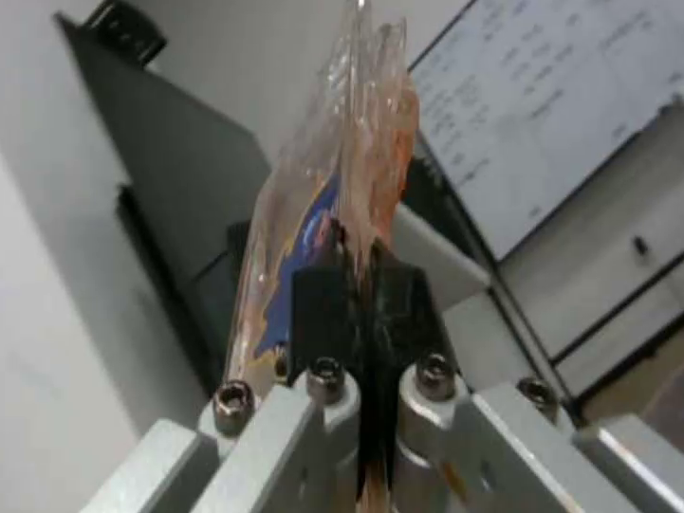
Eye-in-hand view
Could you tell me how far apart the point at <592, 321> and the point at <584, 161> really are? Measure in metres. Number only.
0.72
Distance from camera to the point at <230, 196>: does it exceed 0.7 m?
Yep
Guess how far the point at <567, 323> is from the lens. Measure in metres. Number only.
2.86
